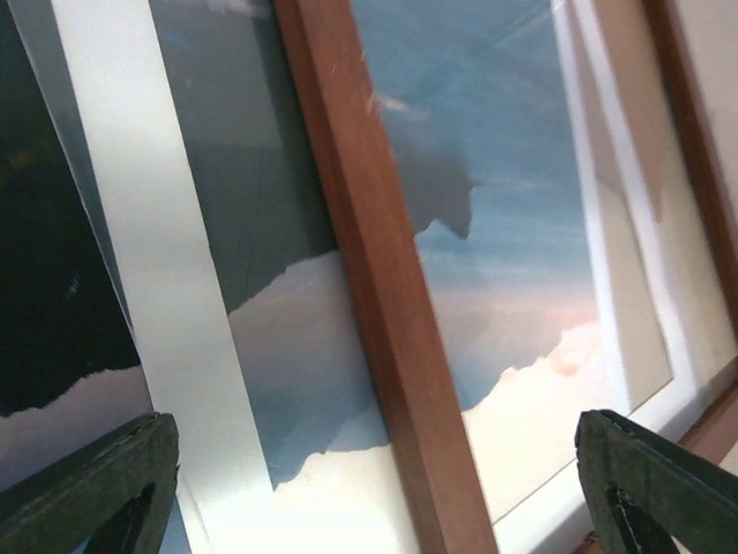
[INFO] end effector lateral offset to the wood strip at (360, 178): left 5 millimeters
[INFO] viewer distance to the wood strip at (360, 178): 149 millimeters
[INFO] the white strip at (108, 37) depth value: 127 millimeters
[INFO] Cam-frame TCP up/down to face the wood strip at (360, 178): up
[INFO] offset from gripper axis to the white strip at (108, 37): left 76 millimeters, up 79 millimeters
